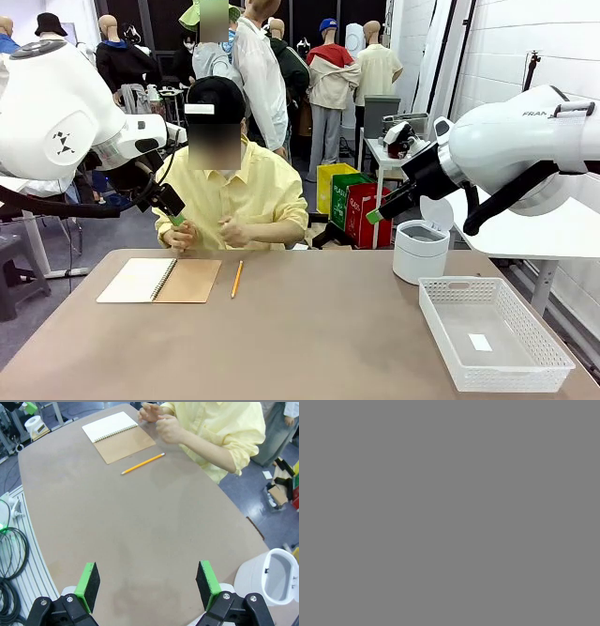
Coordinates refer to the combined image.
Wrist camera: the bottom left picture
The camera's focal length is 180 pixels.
distant one of the white lidded bin seen at (274, 575), the yellow pencil seen at (142, 463): the yellow pencil
more remote of the surface at (216, 590) and the surface at (16, 472): the surface at (16, 472)
which farther the brown-covered spiral notebook seen at (119, 435) vs the surface at (74, 557): the brown-covered spiral notebook seen at (119, 435)
the surface at (43, 469) z-depth: 57.2 cm
which nearer the surface at (225, 602) vs the surface at (80, 520): the surface at (225, 602)
the surface at (25, 589) distance to camera: 50.7 cm
